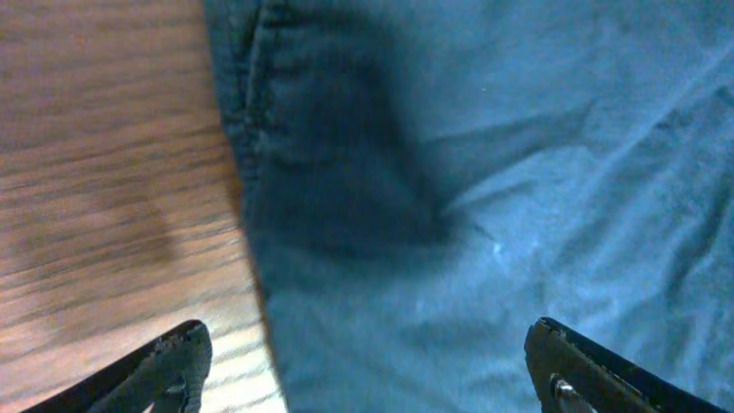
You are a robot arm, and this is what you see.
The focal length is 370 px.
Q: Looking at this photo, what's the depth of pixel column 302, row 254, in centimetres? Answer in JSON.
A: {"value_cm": 12.8}
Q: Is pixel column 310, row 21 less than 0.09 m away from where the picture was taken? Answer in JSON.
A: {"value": false}
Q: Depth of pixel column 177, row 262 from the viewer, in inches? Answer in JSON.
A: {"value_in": 4.6}
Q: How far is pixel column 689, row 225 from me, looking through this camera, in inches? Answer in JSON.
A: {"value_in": 7.7}
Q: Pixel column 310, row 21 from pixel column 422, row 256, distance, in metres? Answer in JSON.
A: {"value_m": 0.088}
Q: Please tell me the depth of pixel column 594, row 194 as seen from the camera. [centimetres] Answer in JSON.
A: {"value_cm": 16.9}
